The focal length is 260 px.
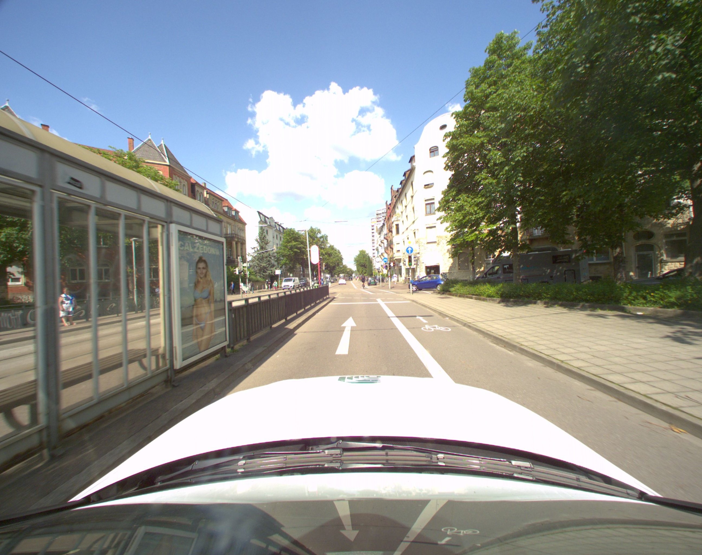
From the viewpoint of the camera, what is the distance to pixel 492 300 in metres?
11.5

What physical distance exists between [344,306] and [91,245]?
1132 cm

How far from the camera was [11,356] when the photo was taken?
1.87 metres

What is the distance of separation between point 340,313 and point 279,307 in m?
3.27

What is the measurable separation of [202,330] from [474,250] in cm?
2695

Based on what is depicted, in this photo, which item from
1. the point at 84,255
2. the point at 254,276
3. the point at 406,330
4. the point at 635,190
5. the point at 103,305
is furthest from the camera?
the point at 254,276

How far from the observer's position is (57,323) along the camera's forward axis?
2.13 metres

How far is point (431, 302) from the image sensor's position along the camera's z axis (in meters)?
13.6

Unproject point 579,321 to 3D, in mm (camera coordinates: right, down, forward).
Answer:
(5741, 1159, 6738)

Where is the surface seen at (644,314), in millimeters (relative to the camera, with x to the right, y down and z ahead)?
(7676, 1022, 6998)

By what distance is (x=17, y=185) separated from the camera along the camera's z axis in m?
1.89

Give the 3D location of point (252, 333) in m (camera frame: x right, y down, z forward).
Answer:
(-2.31, 1.27, 5.88)

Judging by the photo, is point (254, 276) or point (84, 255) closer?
point (84, 255)

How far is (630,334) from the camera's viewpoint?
210 inches

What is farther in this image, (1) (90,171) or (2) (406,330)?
(2) (406,330)

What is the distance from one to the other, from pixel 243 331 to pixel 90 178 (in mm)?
3702

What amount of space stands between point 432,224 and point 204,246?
102ft

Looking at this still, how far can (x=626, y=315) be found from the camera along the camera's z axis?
7.10m

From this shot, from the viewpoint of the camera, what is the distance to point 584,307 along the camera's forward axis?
8510 mm

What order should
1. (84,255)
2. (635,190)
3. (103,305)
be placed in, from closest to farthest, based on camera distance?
(84,255), (103,305), (635,190)

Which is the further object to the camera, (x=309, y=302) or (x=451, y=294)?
(x=451, y=294)

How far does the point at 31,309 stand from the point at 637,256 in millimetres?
30655

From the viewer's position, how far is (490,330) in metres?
6.61
